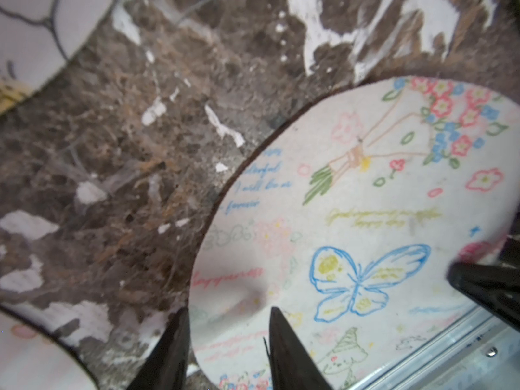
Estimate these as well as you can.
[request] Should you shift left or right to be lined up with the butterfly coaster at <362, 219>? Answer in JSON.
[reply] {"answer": "right"}
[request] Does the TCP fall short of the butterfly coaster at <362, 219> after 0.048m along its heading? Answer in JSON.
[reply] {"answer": false}
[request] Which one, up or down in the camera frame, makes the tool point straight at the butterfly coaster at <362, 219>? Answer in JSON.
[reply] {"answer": "up"}
